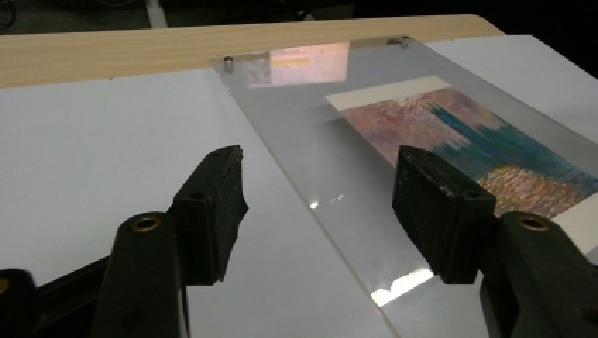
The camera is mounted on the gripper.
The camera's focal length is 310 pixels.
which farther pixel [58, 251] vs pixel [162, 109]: pixel [162, 109]
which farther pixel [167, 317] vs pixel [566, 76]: pixel [566, 76]
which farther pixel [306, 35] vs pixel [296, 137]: pixel [306, 35]
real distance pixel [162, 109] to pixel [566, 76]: 52.2 centimeters
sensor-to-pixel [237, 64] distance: 28.9 centimeters
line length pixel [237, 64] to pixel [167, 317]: 27.4 centimeters
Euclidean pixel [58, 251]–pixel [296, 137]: 17.1 centimeters
